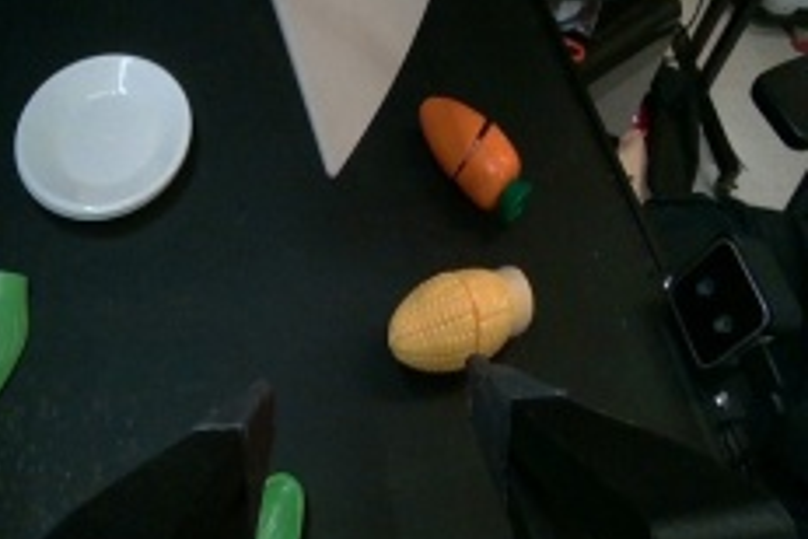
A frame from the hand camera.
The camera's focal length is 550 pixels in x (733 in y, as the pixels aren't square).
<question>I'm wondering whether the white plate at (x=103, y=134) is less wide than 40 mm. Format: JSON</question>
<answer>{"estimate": false}</answer>
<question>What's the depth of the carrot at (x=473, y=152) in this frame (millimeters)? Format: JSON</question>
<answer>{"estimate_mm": 335}</answer>
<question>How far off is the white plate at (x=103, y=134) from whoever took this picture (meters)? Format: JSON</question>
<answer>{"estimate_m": 0.339}</answer>
